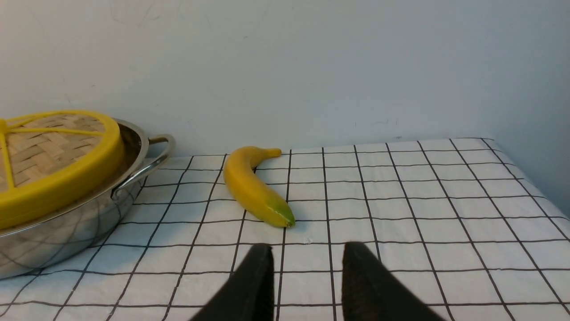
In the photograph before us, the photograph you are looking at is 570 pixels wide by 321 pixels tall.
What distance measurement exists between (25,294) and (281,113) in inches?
14.50

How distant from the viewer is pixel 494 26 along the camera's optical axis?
534 millimetres

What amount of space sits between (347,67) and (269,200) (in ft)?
0.762

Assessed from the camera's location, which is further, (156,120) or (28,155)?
(156,120)

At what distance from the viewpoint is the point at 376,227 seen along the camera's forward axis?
435 mm

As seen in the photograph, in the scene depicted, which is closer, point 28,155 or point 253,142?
point 28,155

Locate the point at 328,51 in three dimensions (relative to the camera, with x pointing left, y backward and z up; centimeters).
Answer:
(-4.7, -54.3, 15.7)

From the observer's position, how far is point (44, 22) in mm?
511

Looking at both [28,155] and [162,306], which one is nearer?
[162,306]

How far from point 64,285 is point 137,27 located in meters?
0.322

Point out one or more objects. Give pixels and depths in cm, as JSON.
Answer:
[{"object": "pot", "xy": [80, 223], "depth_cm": 38.9}]

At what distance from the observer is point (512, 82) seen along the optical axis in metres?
0.574

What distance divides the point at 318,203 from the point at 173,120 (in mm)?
253

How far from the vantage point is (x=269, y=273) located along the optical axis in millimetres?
104

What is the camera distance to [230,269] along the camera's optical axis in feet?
1.283

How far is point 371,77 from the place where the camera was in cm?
56.3

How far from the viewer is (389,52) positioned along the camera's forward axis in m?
0.547

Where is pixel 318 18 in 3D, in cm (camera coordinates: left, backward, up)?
(-3.2, -52.2, 19.3)
